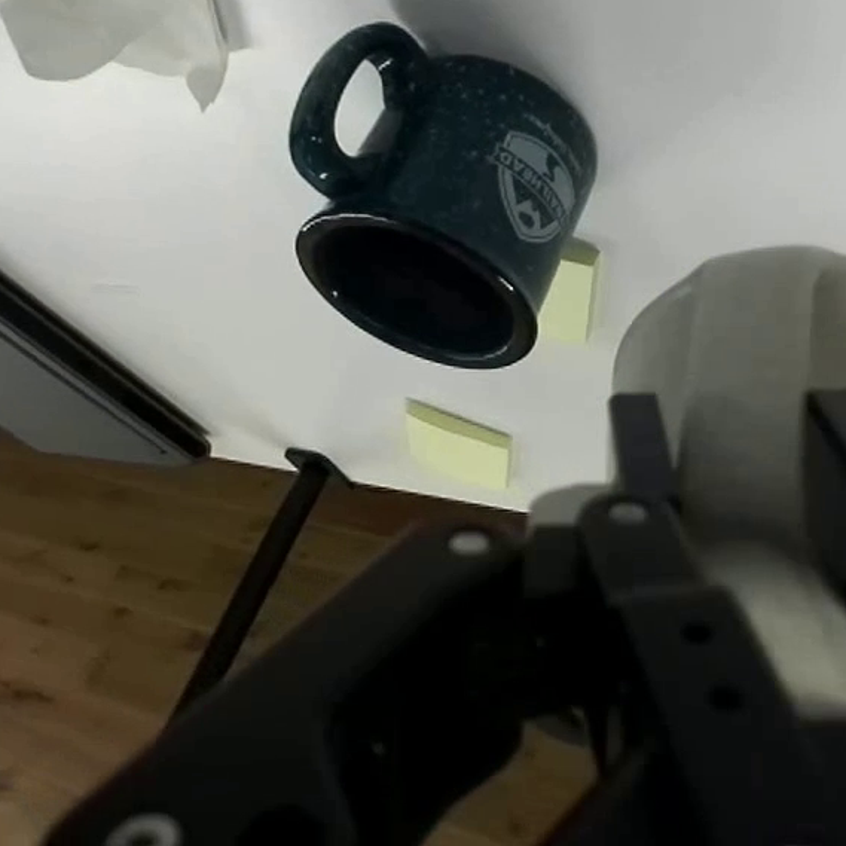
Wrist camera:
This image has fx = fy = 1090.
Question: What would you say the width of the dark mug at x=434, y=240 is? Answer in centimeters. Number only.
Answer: 11.3

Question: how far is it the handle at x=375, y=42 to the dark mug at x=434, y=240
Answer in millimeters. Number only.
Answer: 83

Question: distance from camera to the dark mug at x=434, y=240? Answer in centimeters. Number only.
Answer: 40.1

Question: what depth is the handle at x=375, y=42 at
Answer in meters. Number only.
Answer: 0.419

